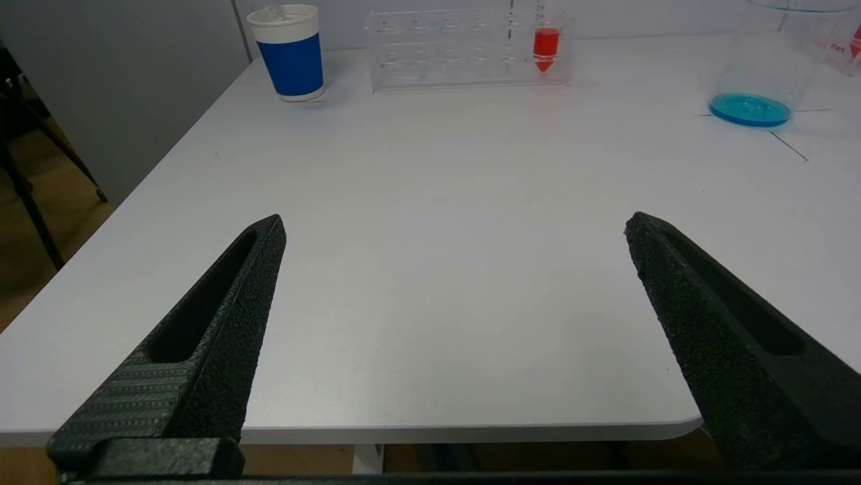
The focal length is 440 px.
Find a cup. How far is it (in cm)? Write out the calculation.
Position in the image: (285, 25)
Endpoints: (262, 55), (320, 50)
Size in the image = √((320 − 262)² + (55 − 50)²) = 58 px
Real size ≈ 6.6 cm
Depth = focal length × real size / size in the image = 440 × 6.6 / 58 = 50.1 cm
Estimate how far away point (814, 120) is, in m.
0.429
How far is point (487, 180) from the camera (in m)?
0.376
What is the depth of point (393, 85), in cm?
54.5
